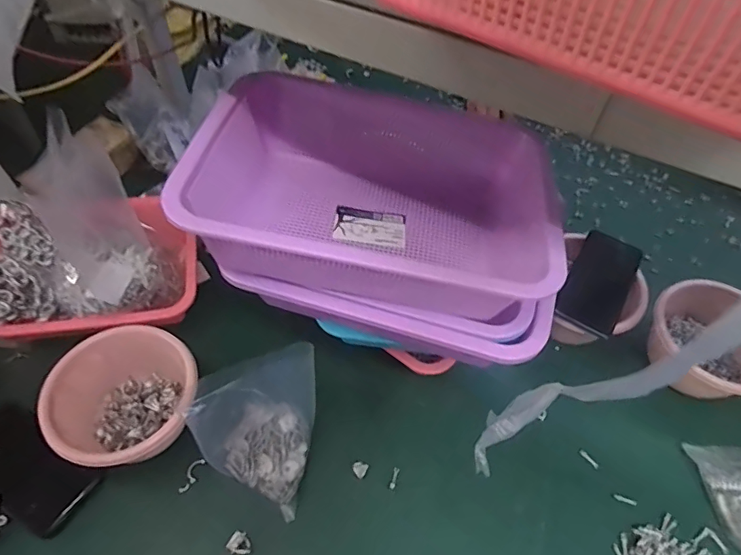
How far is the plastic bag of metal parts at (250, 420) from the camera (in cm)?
52.3
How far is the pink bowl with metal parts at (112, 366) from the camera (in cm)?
55.8
